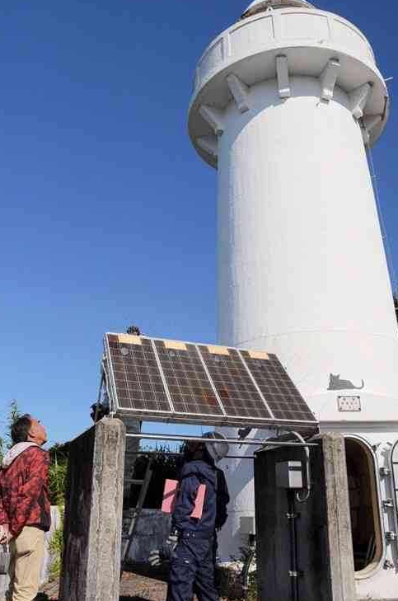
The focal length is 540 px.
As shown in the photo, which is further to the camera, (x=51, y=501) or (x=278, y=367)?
(x=51, y=501)

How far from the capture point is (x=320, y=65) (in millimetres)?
12162

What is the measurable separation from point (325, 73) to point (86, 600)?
11.3 metres

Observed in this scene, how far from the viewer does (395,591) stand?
8324mm

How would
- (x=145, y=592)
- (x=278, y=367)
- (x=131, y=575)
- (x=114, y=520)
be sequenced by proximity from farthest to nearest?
(x=131, y=575), (x=145, y=592), (x=278, y=367), (x=114, y=520)

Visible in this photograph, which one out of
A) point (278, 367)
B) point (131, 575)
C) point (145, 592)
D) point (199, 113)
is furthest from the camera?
point (199, 113)

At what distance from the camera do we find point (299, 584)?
5.60 m

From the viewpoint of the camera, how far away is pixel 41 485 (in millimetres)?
5097

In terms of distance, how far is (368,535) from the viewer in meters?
11.7

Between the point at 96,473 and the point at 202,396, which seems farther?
the point at 202,396

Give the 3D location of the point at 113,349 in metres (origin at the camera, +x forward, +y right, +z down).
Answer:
(5.88, -0.93, 0.53)

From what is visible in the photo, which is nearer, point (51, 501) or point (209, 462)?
point (209, 462)

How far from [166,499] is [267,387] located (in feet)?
5.41

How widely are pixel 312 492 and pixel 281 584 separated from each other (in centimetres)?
126

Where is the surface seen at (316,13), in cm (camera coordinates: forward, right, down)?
(1239, 267, -649)

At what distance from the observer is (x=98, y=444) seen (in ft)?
15.6

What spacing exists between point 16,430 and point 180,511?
1803 mm

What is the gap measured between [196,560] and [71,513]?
141 cm

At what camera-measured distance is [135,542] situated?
13663mm

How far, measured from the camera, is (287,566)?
5843 mm

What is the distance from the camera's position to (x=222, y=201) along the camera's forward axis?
1246cm

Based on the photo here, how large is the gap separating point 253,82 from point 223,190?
2.61 m

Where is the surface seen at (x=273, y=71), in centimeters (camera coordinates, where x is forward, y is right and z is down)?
(1233, 167, -517)
